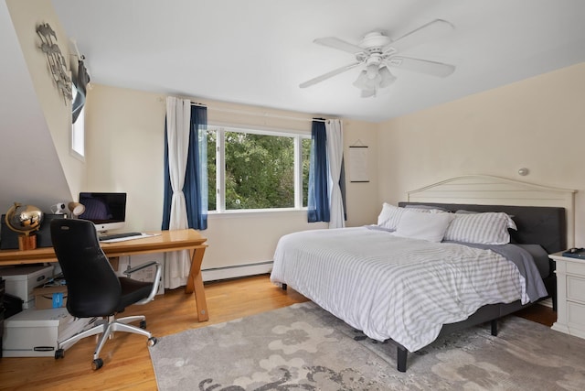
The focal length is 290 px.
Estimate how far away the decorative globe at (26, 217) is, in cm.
217.8
